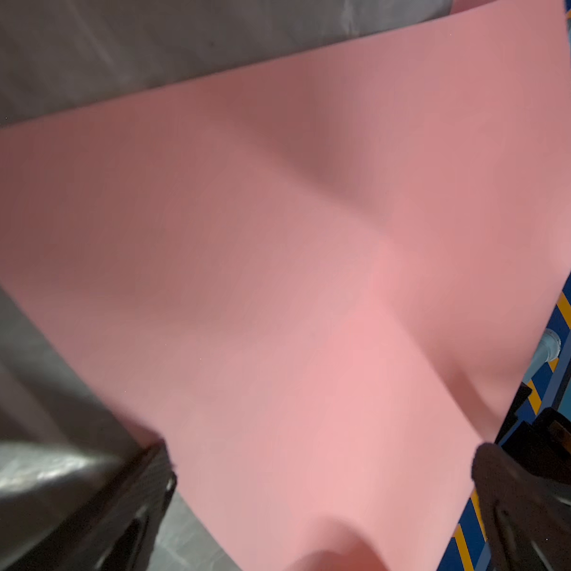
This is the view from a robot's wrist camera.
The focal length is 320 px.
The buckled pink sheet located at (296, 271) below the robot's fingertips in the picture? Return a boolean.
False.
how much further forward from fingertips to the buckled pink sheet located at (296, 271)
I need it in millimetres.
Something like 32 mm.
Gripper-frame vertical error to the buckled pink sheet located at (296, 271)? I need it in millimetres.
You'd move 43 mm up.
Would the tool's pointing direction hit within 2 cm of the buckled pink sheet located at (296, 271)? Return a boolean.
False
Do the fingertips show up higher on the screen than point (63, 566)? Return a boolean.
True.
